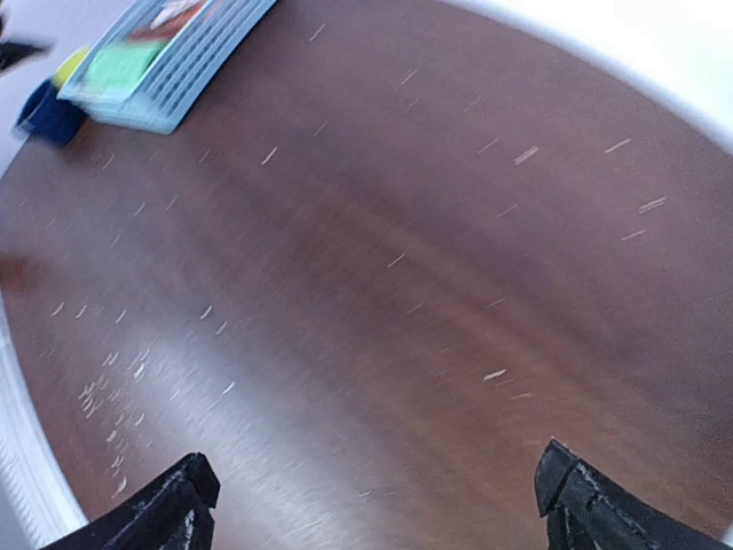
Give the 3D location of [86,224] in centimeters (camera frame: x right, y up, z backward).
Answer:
(-34.8, 5.9, -38.2)

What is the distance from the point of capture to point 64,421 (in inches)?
11.87

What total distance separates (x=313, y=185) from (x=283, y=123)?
89 mm

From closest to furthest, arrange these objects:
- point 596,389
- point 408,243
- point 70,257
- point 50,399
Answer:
1. point 596,389
2. point 408,243
3. point 50,399
4. point 70,257

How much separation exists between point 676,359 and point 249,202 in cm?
38.0

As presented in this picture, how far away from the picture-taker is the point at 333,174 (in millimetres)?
328

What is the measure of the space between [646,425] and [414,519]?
0.18 meters

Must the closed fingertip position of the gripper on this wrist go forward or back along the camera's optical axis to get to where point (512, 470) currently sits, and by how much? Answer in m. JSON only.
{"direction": "forward", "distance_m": 0.135}

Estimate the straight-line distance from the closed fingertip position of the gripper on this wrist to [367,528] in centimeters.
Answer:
18.5

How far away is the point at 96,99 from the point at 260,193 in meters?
0.27

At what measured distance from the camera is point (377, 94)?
0.35 m

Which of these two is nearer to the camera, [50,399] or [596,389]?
[596,389]

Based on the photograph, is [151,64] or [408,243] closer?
[408,243]

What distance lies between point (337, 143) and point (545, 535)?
358mm

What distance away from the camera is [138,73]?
33.4cm

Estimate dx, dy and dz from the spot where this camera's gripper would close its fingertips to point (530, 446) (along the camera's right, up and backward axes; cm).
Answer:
(10.6, -6.3, -13.8)

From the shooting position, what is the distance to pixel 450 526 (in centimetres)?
22.1

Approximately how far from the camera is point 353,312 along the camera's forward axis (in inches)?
11.19

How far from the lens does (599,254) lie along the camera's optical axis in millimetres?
262

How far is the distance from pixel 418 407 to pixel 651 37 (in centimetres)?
39.5

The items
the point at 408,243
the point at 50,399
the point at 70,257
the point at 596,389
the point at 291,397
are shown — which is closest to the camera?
the point at 596,389

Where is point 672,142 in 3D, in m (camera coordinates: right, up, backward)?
(0.287, 0.124, -0.279)

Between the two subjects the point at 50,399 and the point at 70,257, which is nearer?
the point at 50,399

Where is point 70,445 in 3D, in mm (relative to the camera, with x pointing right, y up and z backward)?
(-315, -180, -291)

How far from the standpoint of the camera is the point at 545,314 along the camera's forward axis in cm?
25.7

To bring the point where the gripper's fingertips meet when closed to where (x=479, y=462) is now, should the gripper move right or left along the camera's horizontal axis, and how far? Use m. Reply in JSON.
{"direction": "right", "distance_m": 0.070}

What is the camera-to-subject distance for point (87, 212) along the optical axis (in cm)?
38.9
